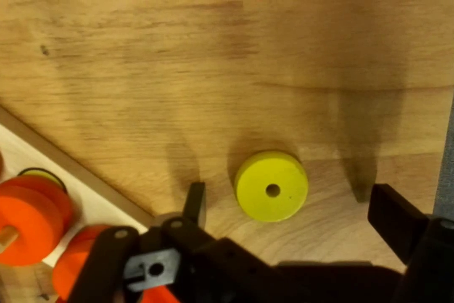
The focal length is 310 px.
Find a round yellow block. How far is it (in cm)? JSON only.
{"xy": [251, 195], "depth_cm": 15.3}
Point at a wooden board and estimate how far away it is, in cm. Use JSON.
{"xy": [9, 150], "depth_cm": 14.4}
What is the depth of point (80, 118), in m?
0.15
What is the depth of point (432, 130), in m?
0.15
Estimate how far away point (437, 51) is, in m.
0.14
